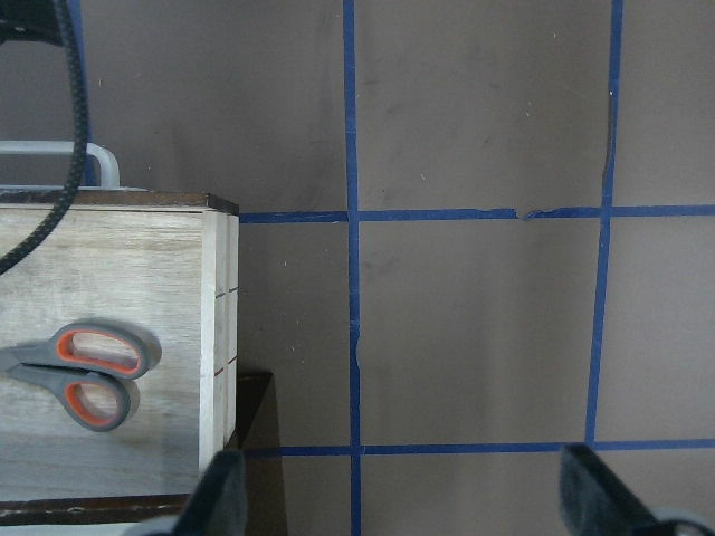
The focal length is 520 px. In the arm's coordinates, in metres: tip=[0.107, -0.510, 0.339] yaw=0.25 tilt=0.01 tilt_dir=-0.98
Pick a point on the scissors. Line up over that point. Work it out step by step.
Scissors: pixel (87, 365)
Where the gripper would land: (373, 288)
Error right in the picture ≈ -0.210 m
Error up in the picture ≈ -0.032 m
Picture right, in the arm's axes = (cos(yaw), sin(yaw)) = (cos(0.25), sin(0.25)) = (0.969, 0.247)
Picture up, in the arm's axes = (-sin(yaw), cos(yaw)) = (-0.247, 0.969)
Move = error right * picture right + error up * picture up = -0.210 * (0.969, 0.247) + (-0.032) * (-0.247, 0.969) = (-0.196, -0.083) m
Goal = tip + move = (0.107, -0.510) + (-0.196, -0.083) = (-0.089, -0.593) m
Distance to move = sqrt((-0.196)^2 + (-0.083)^2) = 0.213 m
Already lined up (within 0.02 m)? 0.213 >= 0.02, so no
